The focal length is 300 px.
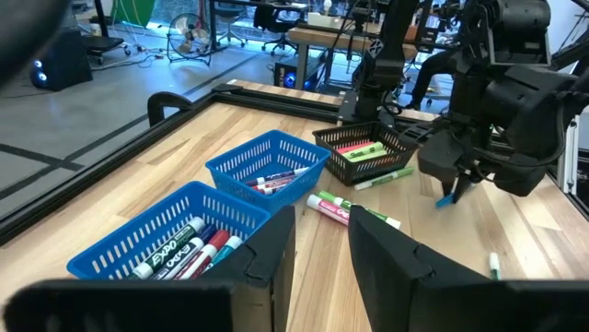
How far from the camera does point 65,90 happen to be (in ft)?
9.585

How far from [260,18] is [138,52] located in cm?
178.5

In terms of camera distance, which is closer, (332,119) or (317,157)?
(317,157)

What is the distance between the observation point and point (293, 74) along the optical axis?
254.2 cm

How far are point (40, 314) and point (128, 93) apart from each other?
11.440 feet

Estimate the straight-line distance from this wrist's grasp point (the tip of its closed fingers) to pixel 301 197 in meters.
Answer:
0.336

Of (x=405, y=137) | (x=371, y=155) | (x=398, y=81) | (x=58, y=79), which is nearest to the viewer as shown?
(x=405, y=137)

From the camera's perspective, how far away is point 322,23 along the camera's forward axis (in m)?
1.989

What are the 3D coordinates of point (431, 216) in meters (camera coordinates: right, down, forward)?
(0.196, 0.069, 0.433)

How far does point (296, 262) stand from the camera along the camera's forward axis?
0.342 metres

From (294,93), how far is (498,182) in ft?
1.899

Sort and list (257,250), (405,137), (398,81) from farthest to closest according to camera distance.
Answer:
(398,81), (405,137), (257,250)

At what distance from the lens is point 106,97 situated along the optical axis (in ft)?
9.444

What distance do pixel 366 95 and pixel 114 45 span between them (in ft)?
13.166

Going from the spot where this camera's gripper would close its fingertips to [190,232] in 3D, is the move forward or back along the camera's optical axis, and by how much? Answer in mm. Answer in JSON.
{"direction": "forward", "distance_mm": 231}

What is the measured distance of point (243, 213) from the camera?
33.5 centimetres

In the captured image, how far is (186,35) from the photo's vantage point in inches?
160.00

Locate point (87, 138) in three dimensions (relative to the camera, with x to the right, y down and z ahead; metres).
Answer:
(-1.545, -0.222, 2.189)

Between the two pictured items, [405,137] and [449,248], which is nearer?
[449,248]

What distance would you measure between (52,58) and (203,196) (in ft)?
11.434

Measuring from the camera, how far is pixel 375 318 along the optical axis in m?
0.082

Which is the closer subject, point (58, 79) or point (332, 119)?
point (332, 119)

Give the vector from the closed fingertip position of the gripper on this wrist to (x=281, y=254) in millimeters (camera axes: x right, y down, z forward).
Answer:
(-14, 1, -40)

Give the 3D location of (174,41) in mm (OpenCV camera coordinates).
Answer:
(-1716, -1781, 4168)

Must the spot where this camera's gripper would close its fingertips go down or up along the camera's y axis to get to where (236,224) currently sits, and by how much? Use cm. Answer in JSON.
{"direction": "down", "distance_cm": 4.5}

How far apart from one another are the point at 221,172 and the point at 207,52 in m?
4.373

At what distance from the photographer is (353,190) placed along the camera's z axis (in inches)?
18.51
